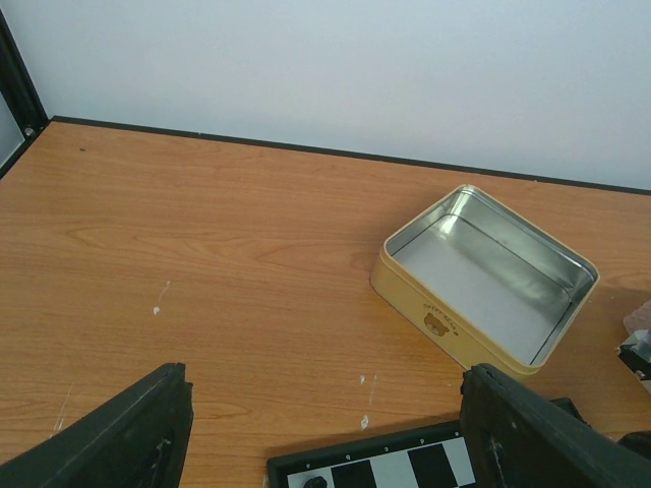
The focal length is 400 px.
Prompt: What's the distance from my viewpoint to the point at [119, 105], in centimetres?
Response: 57.3

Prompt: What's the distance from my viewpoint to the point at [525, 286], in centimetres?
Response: 46.9

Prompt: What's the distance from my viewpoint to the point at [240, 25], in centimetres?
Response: 48.9

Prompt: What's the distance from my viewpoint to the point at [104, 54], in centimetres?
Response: 51.9

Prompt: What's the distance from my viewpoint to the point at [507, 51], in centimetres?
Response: 50.7

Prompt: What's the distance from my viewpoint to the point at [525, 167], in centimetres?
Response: 64.7

